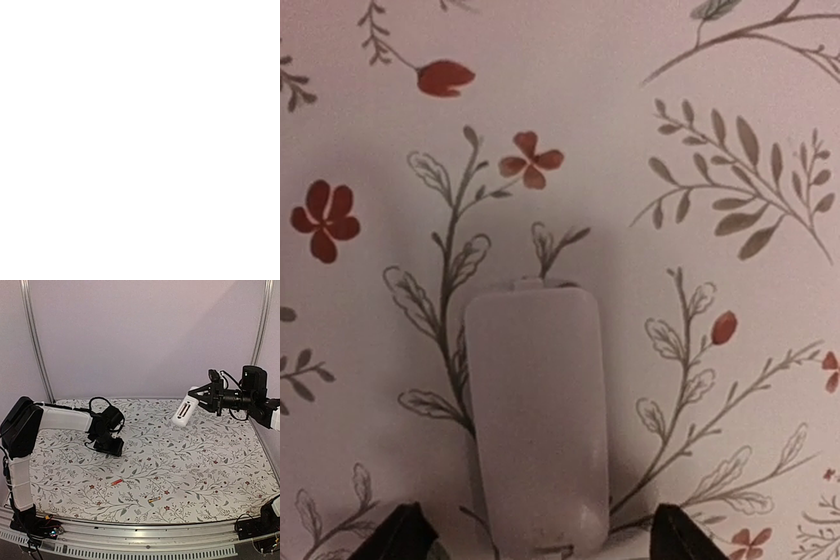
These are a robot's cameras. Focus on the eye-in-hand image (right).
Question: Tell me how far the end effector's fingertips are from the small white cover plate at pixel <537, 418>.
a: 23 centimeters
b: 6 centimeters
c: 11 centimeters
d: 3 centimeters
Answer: d

